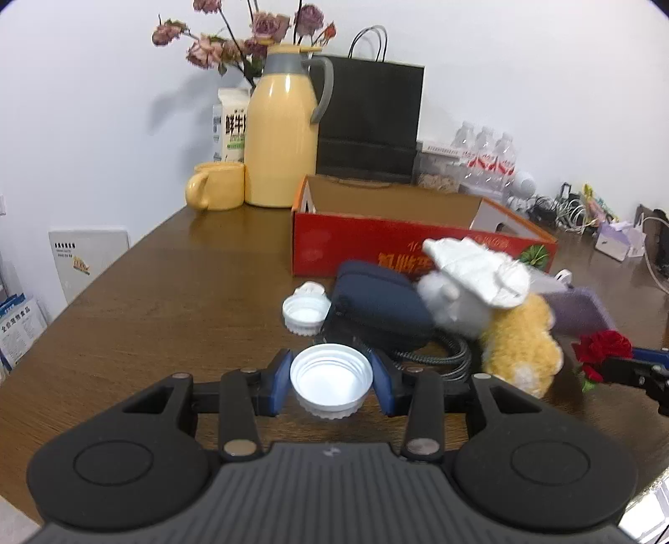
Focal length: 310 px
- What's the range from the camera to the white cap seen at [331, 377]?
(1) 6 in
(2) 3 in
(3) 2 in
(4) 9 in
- (1)
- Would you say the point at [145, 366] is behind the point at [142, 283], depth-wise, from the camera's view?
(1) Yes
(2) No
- (2)
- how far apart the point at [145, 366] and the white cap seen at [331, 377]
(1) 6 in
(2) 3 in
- (1)
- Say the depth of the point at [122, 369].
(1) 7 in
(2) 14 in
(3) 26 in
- (1)
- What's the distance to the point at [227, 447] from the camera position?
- 2 in
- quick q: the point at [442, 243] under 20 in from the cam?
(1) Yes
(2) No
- (1)
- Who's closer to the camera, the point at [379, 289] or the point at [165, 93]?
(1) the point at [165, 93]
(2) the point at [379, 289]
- (2)
